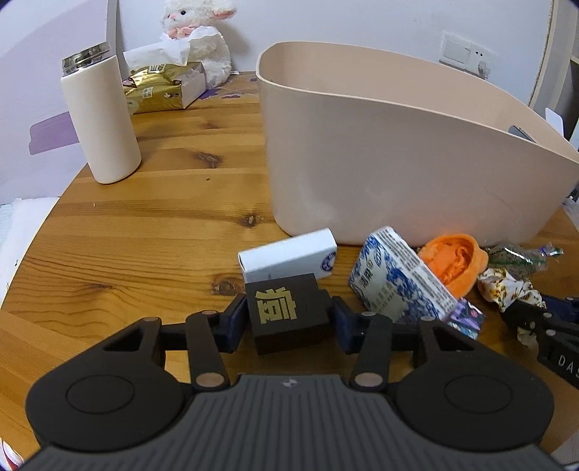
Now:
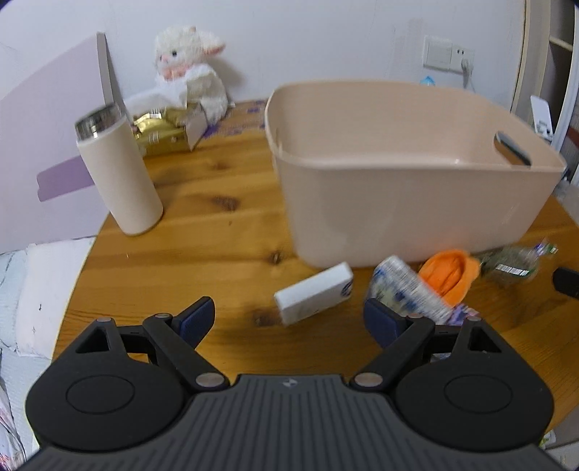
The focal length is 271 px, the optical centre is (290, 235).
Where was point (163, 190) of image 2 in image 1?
[145, 142]
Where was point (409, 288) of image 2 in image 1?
[406, 268]
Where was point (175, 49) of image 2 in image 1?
[184, 8]
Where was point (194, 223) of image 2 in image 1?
[169, 176]
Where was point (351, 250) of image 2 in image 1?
[337, 216]
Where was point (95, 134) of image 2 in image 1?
[80, 69]
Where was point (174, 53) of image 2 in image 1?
[183, 12]
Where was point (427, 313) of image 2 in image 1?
[427, 301]
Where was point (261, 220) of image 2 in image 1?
[242, 180]
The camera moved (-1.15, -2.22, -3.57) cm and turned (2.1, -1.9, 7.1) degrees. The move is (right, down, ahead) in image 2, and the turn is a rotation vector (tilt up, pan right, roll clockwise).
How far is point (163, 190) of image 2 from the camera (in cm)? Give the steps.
In image 1: (145, 142)
Lens distortion: too large to triangulate
Estimated depth ≈ 35.5 cm
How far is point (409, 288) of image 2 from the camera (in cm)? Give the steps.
In image 1: (406, 268)
Lens distortion: too large to triangulate
Estimated depth ≈ 16.8 cm
